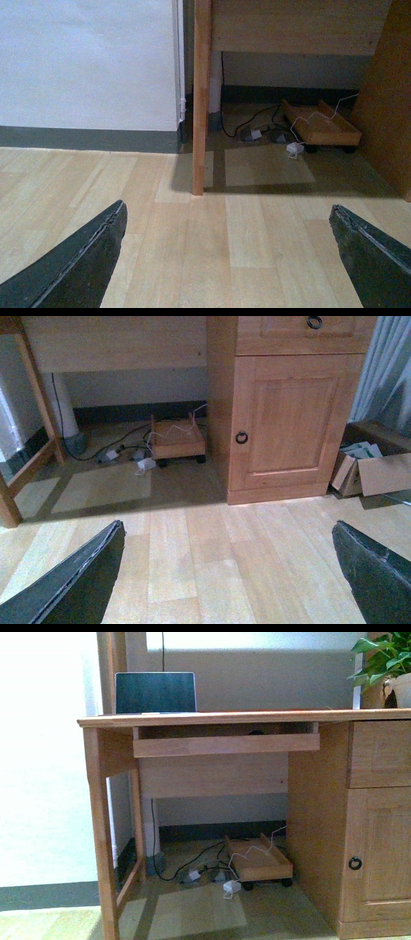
z offset the point at (209, 522) from the point at (90, 568)	0.83 meters
z offset the point at (165, 511) from the point at (332, 378)	0.17 meters
z offset the point at (307, 450) from the point at (262, 558)	0.15 meters
the point at (311, 364) distance from lens	0.77 meters
estimated 3D distance, the point at (165, 511) to the point at (311, 364)	0.70 meters
3D distance between the point at (90, 568) and the point at (332, 378)	0.91 meters
